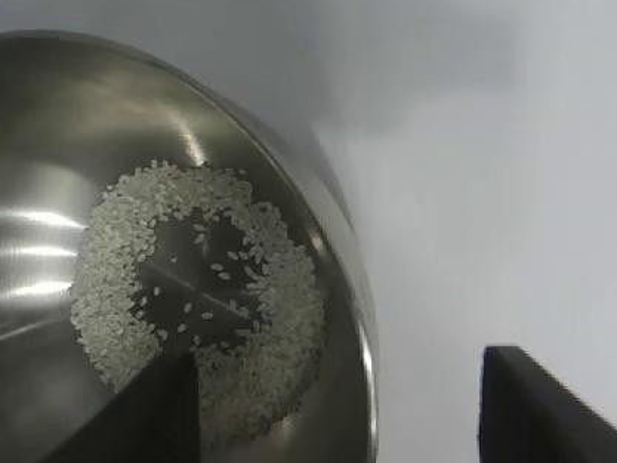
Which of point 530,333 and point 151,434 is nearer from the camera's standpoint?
point 151,434

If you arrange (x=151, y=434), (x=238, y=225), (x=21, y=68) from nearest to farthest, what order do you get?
(x=151, y=434)
(x=21, y=68)
(x=238, y=225)

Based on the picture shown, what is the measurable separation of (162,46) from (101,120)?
0.040m

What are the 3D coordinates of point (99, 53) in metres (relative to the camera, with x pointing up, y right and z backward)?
(0.054, -0.064, -0.233)

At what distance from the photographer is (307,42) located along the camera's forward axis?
28.4 centimetres

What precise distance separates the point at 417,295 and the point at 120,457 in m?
0.207

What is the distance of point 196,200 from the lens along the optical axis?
0.984 feet

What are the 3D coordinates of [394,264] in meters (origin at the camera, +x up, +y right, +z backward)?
(-0.012, 0.032, -0.286)

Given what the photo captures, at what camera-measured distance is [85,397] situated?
0.306 m

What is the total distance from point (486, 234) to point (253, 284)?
3.60 inches

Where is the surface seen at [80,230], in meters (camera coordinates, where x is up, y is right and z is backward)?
(0.001, -0.090, -0.305)

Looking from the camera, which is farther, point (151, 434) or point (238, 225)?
point (238, 225)

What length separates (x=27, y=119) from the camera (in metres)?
0.265

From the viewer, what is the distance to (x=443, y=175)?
0.276 metres

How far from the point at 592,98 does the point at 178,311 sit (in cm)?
17.6

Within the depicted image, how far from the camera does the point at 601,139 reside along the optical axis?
0.260 meters

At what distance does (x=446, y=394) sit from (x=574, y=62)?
0.129 meters

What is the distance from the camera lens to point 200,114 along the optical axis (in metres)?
0.288

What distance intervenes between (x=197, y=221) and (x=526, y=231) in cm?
12.6

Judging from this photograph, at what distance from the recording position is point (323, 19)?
11.07 inches

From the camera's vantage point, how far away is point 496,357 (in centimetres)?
11.4

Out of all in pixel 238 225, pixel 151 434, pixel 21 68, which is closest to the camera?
pixel 151 434

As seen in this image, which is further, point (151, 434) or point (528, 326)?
point (528, 326)
